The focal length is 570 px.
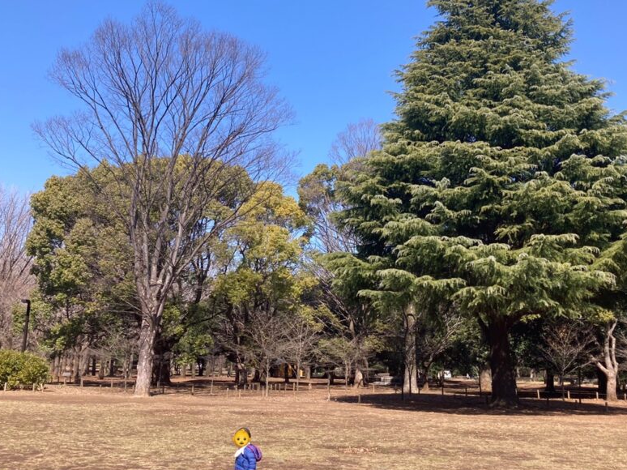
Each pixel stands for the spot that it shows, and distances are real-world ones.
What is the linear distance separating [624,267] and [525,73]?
713 cm

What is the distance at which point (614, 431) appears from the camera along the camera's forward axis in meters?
14.4

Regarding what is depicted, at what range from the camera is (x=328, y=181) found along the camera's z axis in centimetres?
3896

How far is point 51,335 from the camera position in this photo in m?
31.7

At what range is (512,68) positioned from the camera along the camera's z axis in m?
20.1

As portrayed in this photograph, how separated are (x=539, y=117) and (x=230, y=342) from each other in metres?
21.5

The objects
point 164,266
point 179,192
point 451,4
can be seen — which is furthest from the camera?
point 179,192

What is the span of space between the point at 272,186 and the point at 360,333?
1027 centimetres

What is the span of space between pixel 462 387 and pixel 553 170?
27.0 meters

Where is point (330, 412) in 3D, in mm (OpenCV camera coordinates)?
(529, 5747, 18573)

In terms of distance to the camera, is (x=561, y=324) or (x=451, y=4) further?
(x=561, y=324)

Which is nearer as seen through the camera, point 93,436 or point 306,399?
point 93,436

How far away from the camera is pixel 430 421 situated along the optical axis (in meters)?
15.9

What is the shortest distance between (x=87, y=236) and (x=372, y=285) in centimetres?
1791

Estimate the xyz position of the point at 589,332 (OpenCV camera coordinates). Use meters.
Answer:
(13.71, 4.86, 28.96)

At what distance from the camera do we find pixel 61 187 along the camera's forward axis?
33389 millimetres

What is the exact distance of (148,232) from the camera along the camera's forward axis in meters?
27.3

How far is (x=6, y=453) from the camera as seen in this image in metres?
8.52

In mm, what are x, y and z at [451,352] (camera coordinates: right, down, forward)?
(9373, 8022, 39225)

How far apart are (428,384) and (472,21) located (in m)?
30.4

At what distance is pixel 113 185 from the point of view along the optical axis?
106ft

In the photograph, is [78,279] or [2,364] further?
[78,279]

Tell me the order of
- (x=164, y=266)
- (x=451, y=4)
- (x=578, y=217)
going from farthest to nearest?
1. (x=164, y=266)
2. (x=451, y=4)
3. (x=578, y=217)
